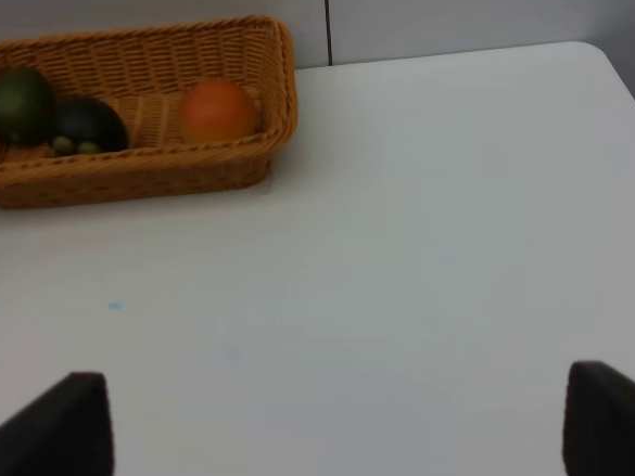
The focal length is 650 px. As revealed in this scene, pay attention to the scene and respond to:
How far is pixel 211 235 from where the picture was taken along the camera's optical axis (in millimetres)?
521

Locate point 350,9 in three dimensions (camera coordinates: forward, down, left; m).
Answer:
(0.633, -0.221, -0.031)

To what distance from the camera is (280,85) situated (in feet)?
1.806

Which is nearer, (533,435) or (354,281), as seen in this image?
(533,435)

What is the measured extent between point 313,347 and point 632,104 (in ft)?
1.250

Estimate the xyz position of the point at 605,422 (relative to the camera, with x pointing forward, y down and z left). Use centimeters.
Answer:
(10.5, 2.9, -4.5)

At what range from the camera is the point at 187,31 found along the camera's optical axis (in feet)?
2.013

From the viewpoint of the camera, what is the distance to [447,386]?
0.413 m

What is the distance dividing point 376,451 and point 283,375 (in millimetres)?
78

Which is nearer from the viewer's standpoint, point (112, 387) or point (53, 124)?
point (112, 387)

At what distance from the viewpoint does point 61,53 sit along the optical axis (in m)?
0.617

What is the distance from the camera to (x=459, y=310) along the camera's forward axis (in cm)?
45.2

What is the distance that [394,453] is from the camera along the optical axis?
385 millimetres

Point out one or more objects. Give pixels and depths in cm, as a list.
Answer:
- orange-tan basket (132, 176): 51.3 cm

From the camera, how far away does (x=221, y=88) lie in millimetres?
556

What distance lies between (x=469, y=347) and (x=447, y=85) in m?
0.305

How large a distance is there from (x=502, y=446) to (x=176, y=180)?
314 millimetres
